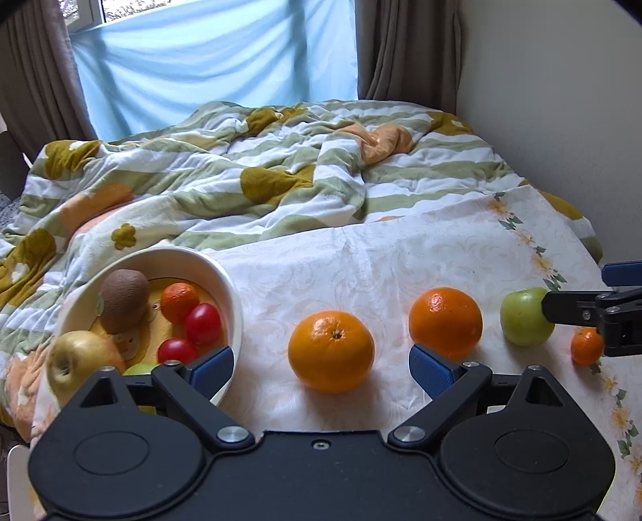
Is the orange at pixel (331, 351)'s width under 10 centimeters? Yes.
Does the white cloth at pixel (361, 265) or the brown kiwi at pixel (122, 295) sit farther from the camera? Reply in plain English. I think the white cloth.
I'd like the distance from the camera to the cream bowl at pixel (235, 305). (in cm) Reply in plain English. Maybe 21 centimeters.
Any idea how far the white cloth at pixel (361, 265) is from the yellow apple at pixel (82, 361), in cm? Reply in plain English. Looks like 25 centimeters.
